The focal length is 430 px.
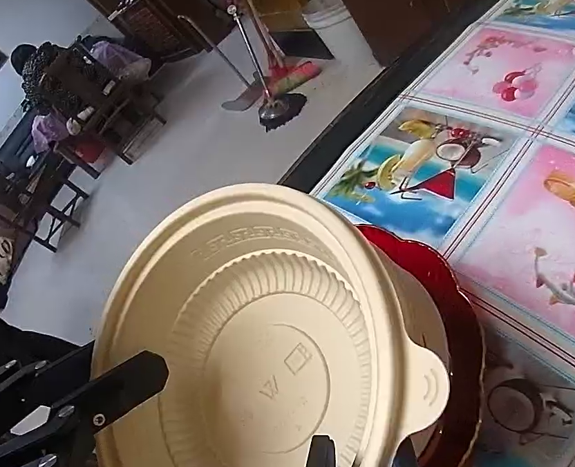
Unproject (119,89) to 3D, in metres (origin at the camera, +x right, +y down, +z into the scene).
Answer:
(-1.219, -1.087, 2.790)

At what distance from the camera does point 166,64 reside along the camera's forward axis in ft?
13.562

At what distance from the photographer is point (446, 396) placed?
0.095 m

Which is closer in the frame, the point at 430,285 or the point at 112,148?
the point at 430,285

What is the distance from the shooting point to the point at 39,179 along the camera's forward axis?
10.313 ft

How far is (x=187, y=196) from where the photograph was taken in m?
2.159

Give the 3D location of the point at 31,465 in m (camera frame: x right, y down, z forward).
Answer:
(-0.087, 0.066, 0.104)

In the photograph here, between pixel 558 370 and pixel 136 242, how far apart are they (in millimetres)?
2288

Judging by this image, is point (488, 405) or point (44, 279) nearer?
point (488, 405)

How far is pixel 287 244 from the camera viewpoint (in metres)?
0.176

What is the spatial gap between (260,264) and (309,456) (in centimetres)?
9.9

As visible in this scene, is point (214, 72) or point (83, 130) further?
point (214, 72)

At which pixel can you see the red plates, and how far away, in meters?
(459,331), 0.196 meters

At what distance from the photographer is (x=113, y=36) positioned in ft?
14.175

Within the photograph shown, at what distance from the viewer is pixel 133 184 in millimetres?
2753

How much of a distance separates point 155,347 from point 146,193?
2485 mm

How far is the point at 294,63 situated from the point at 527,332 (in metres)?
2.353

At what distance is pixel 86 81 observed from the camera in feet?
8.488
